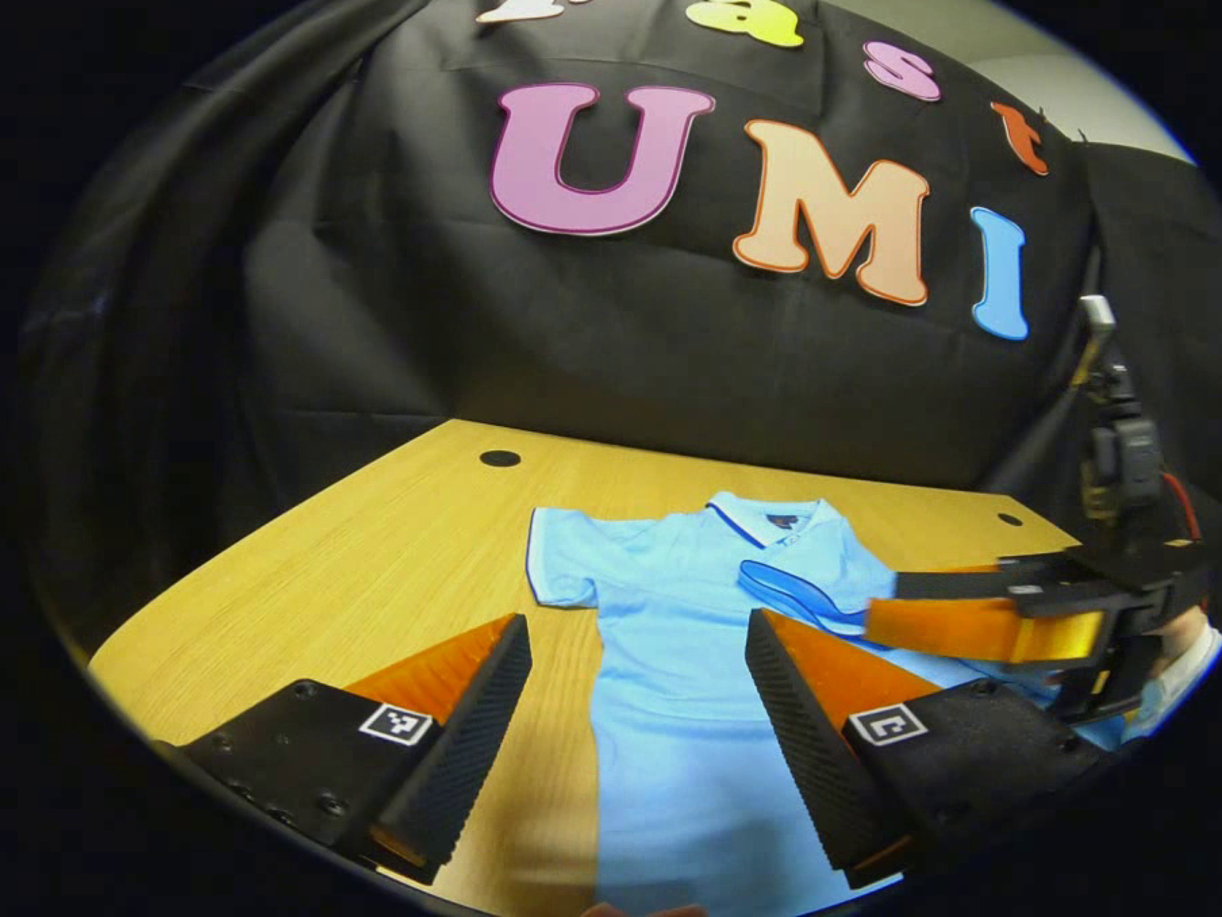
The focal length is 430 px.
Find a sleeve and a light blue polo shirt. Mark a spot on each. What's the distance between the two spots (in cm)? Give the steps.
Sleeve: pixel (587, 553), depth ~ 34.6 cm
Light blue polo shirt: pixel (648, 560), depth ~ 34.6 cm
Offset across the image ~ 5.1 cm
Depth offset = 34.6 - 34.6 = 0.0 cm
Distance = sqrt(offset across the image**2 + depth offset**2) = sqrt(5.1**2 + 0.0**2) = 5.1 cm
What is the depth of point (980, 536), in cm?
44.9
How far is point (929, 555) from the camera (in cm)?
39.1
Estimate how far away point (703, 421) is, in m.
0.61
